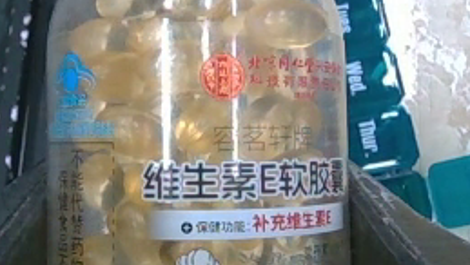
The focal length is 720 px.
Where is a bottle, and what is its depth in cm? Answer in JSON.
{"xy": [200, 253], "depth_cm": 9.7}
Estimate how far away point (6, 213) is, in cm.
10.8
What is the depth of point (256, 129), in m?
0.102
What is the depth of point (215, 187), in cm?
9.9
